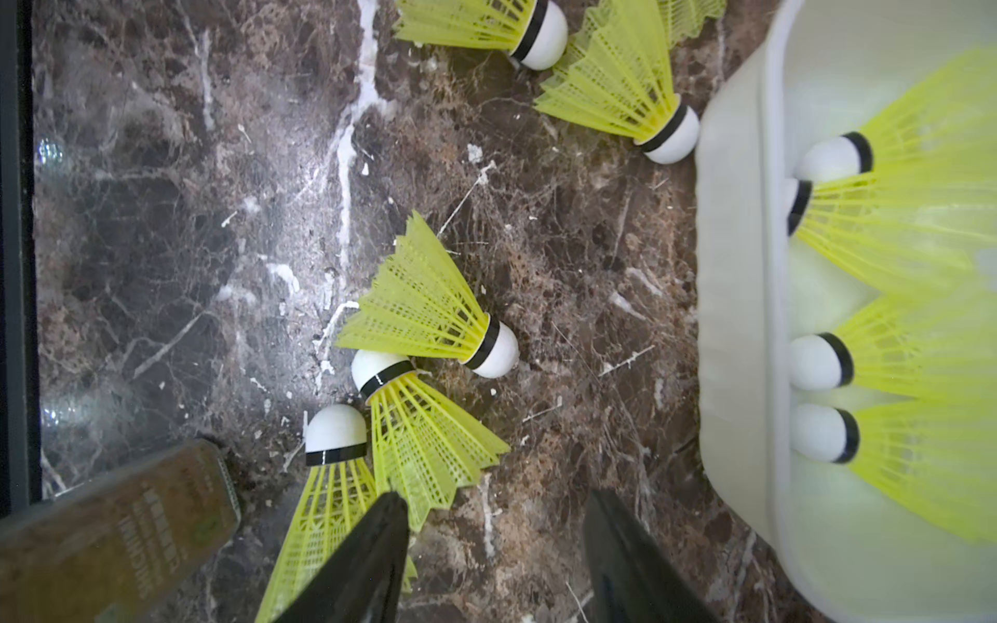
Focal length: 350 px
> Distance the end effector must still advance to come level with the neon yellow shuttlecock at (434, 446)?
About 4.1 cm
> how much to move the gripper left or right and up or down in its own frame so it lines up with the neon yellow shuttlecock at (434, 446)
2.6 cm to the left and 2.3 cm down
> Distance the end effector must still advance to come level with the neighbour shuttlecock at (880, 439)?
About 6.4 cm
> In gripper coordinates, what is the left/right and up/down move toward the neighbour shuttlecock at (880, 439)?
18.6 cm to the right and 4.1 cm down
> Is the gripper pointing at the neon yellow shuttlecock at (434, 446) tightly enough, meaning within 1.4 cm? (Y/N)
N
